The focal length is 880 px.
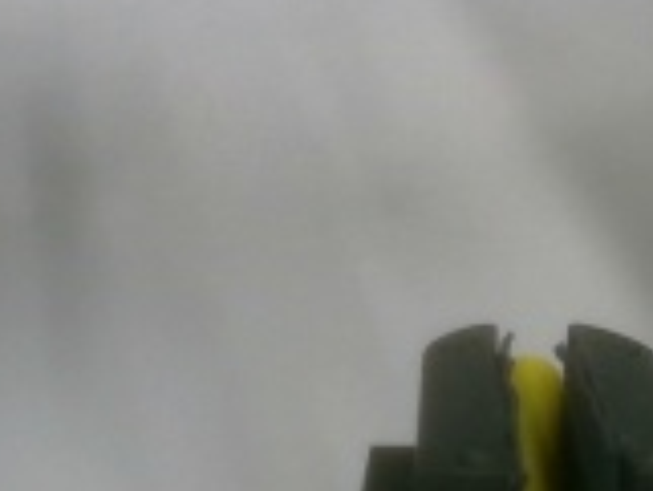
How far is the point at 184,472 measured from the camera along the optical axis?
208mm

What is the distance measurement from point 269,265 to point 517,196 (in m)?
0.073

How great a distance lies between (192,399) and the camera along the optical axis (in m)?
0.221

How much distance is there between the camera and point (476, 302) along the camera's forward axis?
0.227 m

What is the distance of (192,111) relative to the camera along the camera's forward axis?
29.0 cm

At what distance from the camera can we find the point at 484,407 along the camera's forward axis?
83mm

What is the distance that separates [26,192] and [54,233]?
0.020 meters

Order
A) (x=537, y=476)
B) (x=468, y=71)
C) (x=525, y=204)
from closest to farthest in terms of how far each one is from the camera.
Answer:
(x=537, y=476) → (x=525, y=204) → (x=468, y=71)

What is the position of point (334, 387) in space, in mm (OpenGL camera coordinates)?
(3, -35, -217)

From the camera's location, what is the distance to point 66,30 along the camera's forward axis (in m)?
0.325

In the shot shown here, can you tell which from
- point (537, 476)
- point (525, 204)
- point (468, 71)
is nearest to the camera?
point (537, 476)

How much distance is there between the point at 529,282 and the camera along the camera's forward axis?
230 millimetres

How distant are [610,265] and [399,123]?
0.269 feet

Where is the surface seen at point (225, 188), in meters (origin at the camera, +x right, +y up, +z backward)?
(-0.028, 0.016, -0.266)

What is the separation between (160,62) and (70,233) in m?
0.074

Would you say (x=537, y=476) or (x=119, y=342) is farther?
(x=119, y=342)

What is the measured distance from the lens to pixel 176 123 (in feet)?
0.942

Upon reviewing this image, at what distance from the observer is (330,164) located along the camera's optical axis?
26.8cm

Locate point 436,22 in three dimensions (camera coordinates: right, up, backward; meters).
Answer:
(0.038, 0.075, -0.306)

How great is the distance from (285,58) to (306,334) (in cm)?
11.1

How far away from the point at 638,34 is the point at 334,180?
11.7 cm

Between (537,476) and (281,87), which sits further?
(281,87)

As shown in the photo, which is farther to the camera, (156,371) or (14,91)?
(14,91)
